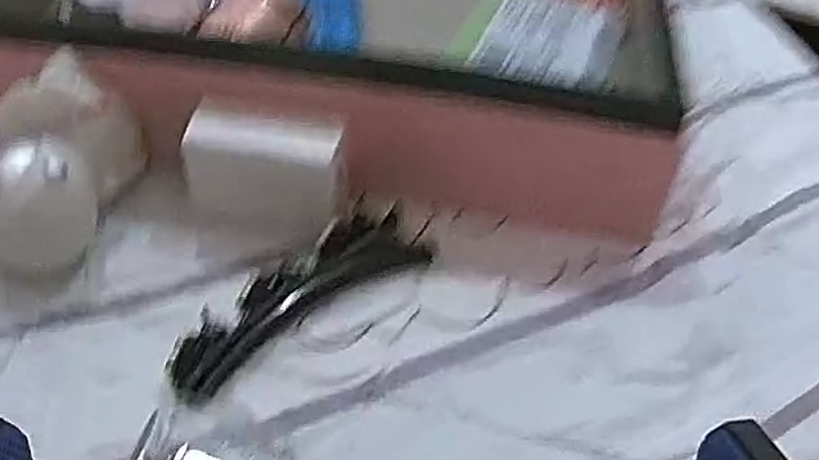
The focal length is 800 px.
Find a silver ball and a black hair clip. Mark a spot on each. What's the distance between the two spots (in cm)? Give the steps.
Silver ball: at (36, 204), depth ≈ 22.2 cm
Black hair clip: at (291, 301), depth ≈ 23.1 cm
Offset in the image plane ≈ 8.0 cm
Depth offset = 23.1 − 22.2 = 0.9 cm
Distance = √(offset in the image plane² + depth offset²) = √(8.0² + 0.9²) = 8.1 cm
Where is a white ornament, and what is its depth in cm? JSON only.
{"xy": [72, 108], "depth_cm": 24.1}
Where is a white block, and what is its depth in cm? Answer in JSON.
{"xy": [261, 153], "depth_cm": 23.9}
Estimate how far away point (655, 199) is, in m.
0.24
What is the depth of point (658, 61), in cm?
25.7
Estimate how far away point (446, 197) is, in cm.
26.3
